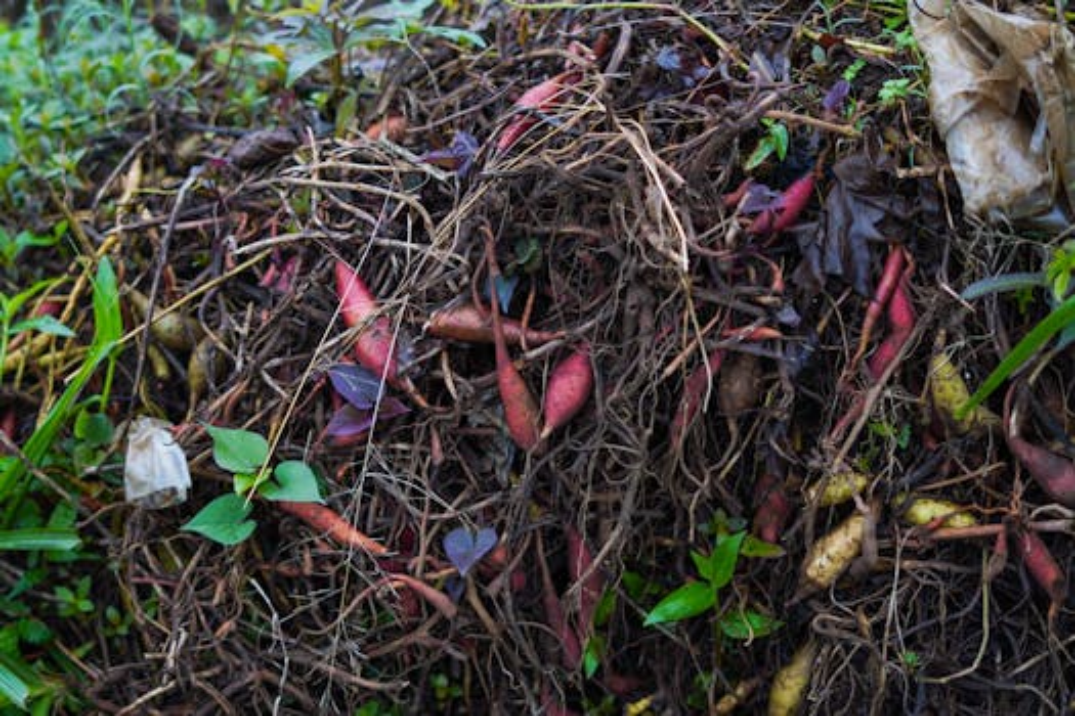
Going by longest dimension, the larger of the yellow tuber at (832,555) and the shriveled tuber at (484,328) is the shriveled tuber.
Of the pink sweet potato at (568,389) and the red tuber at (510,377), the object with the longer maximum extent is the red tuber.
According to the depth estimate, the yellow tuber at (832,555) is 5ft from the camera.
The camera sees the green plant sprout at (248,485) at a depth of 5ft.
